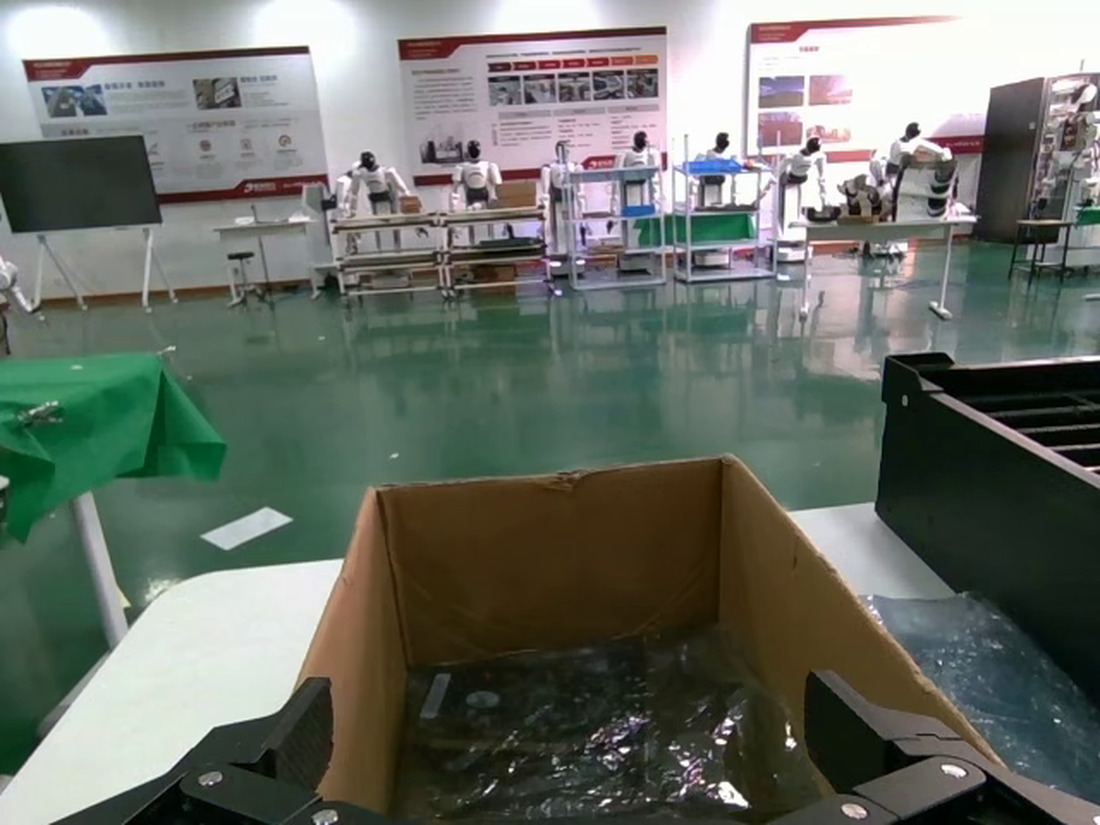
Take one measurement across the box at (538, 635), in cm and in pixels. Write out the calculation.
Actual size ~ 23.8 cm
Edges: (308, 656), (861, 608)
Apparent size = sqrt((861 - 308)**2 + (656 - 608)**2) = 555 px
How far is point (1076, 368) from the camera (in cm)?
62.3
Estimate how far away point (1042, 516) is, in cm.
43.9
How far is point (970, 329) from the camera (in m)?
4.244
